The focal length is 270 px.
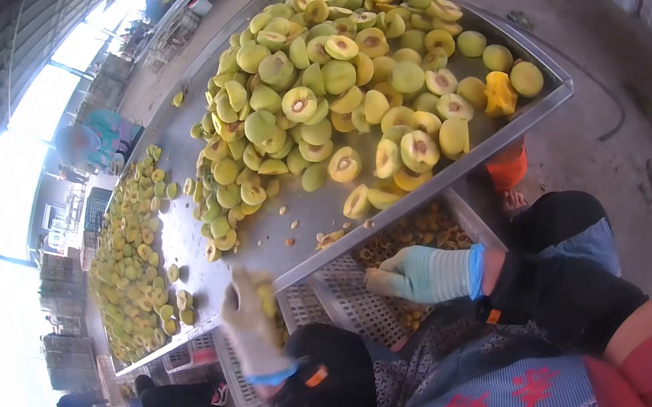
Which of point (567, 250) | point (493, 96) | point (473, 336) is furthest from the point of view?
point (473, 336)

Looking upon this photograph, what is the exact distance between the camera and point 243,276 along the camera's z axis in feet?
1.07

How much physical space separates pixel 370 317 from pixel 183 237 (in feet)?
2.06

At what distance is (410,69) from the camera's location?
0.38 meters

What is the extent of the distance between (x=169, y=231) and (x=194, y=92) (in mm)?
622

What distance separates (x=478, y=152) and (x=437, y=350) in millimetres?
357

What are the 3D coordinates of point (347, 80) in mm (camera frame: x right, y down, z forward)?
(32, -203, 408)

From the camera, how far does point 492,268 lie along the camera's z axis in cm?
22.4

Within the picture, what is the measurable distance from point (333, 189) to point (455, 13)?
43.0 centimetres

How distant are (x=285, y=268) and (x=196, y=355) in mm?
714

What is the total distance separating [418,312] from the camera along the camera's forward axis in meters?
0.72

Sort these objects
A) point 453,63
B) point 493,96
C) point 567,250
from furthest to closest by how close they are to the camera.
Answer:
point 453,63 > point 493,96 > point 567,250

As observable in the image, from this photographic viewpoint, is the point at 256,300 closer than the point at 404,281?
No

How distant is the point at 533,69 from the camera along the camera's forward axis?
11.31 inches

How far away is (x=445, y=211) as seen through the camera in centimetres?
73.4

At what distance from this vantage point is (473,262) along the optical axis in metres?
0.24

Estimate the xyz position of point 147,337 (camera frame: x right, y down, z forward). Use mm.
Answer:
(-686, 491, 749)

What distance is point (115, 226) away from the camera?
1146 mm

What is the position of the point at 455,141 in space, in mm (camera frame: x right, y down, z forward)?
(175, -86, 328)

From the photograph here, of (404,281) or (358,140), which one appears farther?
(358,140)

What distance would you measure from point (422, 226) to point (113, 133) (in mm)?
1859

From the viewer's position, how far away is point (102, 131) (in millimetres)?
1292

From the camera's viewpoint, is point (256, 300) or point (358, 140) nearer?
point (256, 300)
